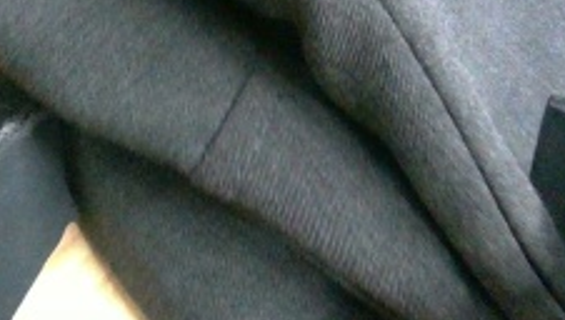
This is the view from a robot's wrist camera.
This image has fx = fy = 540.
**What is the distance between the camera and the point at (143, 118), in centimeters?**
Estimated at 6.9 cm.

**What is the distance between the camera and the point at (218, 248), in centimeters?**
Estimated at 8.6 cm.

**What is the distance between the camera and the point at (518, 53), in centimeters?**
Estimated at 11.5 cm.

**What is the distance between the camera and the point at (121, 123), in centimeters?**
Estimated at 6.6 cm.

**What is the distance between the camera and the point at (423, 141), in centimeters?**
Estimated at 7.2 cm.

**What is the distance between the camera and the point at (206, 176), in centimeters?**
Estimated at 7.2 cm.

